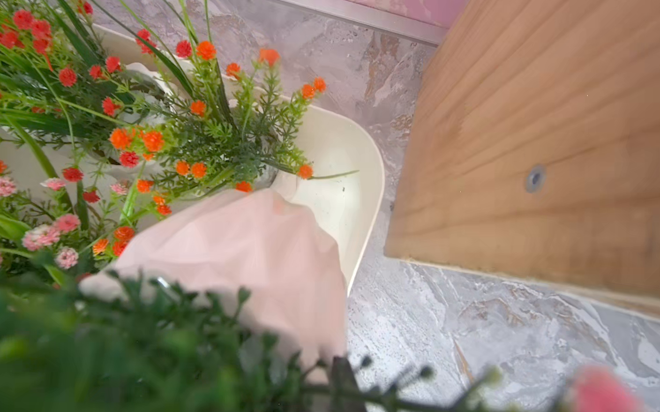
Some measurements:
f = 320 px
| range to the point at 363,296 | 32 cm |
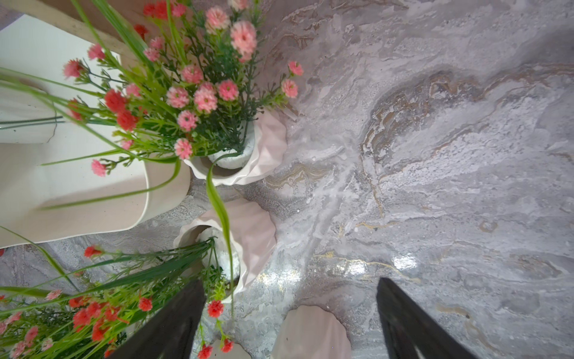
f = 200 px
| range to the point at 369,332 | 24 cm |
